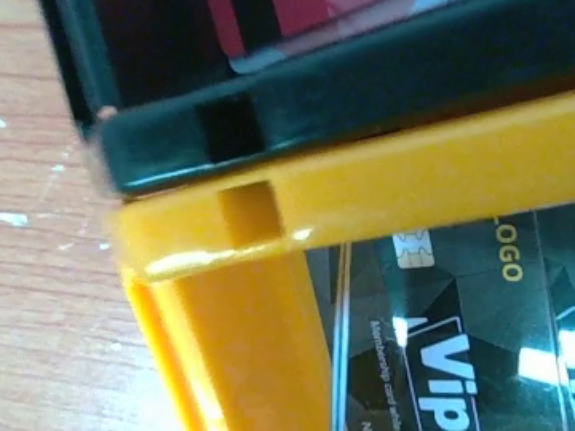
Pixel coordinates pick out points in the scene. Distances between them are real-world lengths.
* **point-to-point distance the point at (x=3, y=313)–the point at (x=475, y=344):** 14 cm
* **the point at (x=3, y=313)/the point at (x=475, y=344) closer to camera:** The point at (x=475, y=344)
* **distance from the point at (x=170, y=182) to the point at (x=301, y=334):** 8 cm
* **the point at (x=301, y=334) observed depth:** 14 cm
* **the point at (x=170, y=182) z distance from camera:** 7 cm
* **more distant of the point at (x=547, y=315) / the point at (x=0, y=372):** The point at (x=0, y=372)
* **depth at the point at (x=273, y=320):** 14 cm
